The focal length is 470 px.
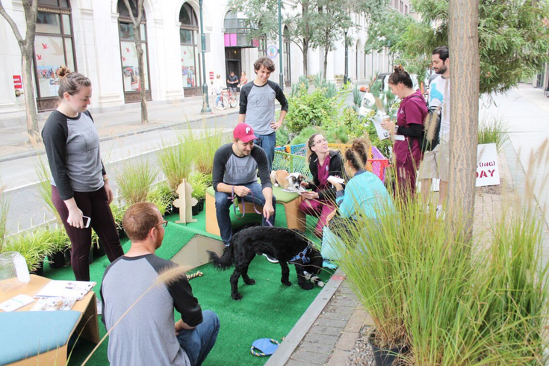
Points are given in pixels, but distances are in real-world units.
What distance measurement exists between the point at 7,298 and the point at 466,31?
10.5ft

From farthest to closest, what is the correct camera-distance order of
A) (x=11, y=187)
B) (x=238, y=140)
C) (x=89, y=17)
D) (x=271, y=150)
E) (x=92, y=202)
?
(x=89, y=17) → (x=11, y=187) → (x=271, y=150) → (x=238, y=140) → (x=92, y=202)

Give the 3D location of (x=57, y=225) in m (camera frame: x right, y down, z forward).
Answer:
(-2.24, 0.44, 4.86)

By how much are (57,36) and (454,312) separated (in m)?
19.6

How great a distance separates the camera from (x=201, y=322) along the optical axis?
249 centimetres

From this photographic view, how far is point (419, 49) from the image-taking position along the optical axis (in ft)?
23.9

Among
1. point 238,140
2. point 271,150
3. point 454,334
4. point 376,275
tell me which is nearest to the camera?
point 454,334

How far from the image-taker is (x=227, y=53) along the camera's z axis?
32188 mm

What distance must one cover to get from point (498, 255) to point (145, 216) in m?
1.64

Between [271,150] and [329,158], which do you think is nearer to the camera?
[329,158]

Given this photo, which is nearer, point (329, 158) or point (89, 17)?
point (329, 158)

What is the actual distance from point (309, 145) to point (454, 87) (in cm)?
273

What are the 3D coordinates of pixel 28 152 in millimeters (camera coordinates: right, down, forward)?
(-5978, -752, 11398)

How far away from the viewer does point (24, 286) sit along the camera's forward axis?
3.20 meters

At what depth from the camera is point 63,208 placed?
3477mm

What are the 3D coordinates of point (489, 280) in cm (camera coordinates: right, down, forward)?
(91, 41, 199)

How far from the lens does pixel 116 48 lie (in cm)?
2017

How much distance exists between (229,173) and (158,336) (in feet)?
9.25

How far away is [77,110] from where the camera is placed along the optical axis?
330 centimetres

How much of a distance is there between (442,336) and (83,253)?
105 inches

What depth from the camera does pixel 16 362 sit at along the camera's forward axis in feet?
7.57

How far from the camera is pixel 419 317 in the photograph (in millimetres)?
2158

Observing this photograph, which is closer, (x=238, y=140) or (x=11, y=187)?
(x=238, y=140)
